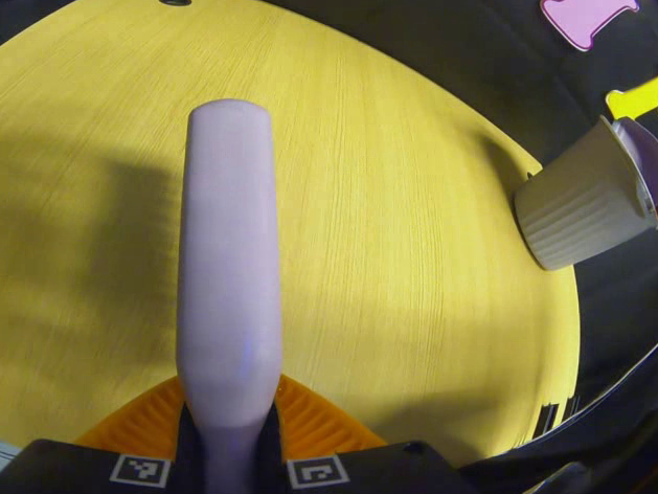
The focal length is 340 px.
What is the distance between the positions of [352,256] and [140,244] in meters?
0.19

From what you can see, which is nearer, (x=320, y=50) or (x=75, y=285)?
(x=75, y=285)

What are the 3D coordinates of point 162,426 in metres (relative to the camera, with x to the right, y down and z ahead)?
(-0.049, 0.070, 0.087)

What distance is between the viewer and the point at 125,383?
172mm

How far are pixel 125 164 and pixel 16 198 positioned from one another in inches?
3.90

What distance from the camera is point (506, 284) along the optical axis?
0.45 m

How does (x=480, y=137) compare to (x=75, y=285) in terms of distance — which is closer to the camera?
(x=75, y=285)

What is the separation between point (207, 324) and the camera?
0.327 ft

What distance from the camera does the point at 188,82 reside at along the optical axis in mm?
304

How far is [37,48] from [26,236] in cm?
29.6

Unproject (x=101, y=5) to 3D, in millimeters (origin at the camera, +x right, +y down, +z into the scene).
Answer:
(-308, -426, 293)

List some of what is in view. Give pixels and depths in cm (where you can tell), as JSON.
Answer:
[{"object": "pale lilac broom handle", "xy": [229, 259], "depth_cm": 10.8}, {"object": "dustpan", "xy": [644, 154]}, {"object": "ribbed bin", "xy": [576, 206]}, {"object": "yellow desktop", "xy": [27, 206], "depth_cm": 17.2}]

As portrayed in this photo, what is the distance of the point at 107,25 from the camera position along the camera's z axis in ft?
0.92

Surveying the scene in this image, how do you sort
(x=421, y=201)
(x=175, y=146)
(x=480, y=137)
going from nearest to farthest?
(x=175, y=146) → (x=421, y=201) → (x=480, y=137)

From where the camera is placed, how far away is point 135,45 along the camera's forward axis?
11.42 inches

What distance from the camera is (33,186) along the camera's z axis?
0.18 m

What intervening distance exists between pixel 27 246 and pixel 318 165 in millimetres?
285

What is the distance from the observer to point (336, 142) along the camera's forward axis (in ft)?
1.23
